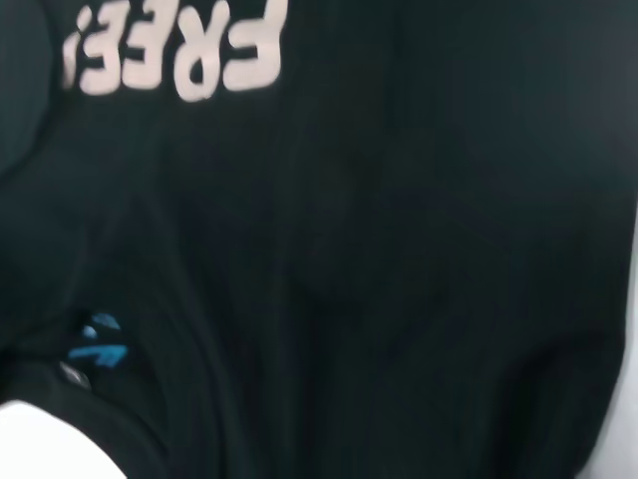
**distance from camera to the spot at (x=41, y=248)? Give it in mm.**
Around 360 millimetres.

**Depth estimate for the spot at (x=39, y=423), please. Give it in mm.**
Around 342 millimetres.

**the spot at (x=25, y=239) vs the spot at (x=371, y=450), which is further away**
The spot at (x=25, y=239).

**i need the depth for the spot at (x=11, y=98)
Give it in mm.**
Around 404 millimetres.

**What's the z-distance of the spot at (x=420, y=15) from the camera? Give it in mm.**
Around 236 millimetres.

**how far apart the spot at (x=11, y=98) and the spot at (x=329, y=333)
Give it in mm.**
Around 294 millimetres.

